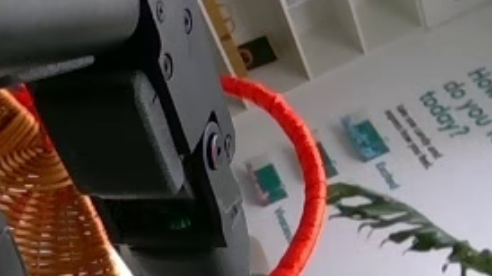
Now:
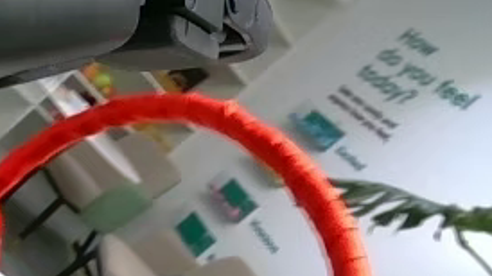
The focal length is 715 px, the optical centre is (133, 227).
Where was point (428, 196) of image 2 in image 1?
[445, 228]
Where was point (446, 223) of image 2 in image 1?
[454, 256]
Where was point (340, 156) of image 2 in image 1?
[378, 171]
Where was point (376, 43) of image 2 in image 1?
[446, 73]
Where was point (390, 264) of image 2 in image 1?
out of view
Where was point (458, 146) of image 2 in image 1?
out of view
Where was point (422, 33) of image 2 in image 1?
out of view
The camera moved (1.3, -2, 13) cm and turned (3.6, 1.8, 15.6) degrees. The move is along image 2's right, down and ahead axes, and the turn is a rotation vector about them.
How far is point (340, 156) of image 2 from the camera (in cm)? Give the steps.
In image 1: (378, 171)
Lens distortion: small
Corrected for the turn = (378, 171) rotated by (-3.6, -1.8, -15.6) degrees = (335, 156)
Disparity in x = 335 - 340 = -5 px, too small to triangulate
Depth by eye ≈ 351.0 cm
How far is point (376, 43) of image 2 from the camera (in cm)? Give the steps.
In image 1: (446, 73)
Lens distortion: small
Corrected for the turn = (446, 73) rotated by (-3.6, -1.8, -15.6) degrees = (370, 47)
Disparity in x = 370 - 376 = -6 px, too small to triangulate
Depth by eye ≈ 374.1 cm
